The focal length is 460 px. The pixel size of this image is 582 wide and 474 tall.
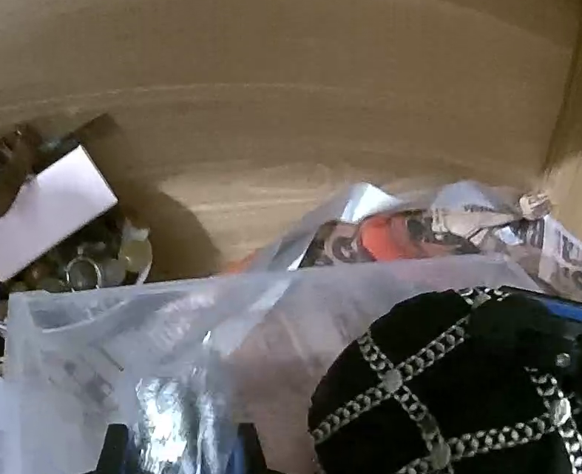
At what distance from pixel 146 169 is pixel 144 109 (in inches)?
1.61

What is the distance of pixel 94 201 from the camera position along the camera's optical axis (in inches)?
7.86

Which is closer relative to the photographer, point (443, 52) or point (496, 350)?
point (496, 350)

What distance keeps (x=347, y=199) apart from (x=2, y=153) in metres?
0.25

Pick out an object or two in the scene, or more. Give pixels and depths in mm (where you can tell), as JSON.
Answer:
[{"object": "pouch", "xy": [451, 416]}, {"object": "cardboard box", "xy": [259, 90], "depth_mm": 283}, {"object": "clear plastic bag", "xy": [155, 379]}, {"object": "white card", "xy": [44, 209], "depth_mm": 189}]

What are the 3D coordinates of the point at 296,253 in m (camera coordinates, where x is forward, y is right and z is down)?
(0.311, 0.004, 0.011)

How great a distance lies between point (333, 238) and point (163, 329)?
0.700 feet

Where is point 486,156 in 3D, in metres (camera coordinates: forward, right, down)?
(0.398, 0.186, -0.081)

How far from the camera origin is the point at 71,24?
0.21m

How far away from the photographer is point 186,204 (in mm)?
306

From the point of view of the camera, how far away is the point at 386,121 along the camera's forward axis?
336mm

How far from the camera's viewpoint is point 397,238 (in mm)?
391

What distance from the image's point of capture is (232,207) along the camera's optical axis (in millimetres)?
323

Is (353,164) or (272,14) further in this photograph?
(353,164)

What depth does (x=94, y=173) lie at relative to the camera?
0.645ft

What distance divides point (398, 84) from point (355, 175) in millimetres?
80

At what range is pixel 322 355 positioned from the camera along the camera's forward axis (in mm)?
249

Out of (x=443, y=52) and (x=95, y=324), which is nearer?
(x=95, y=324)
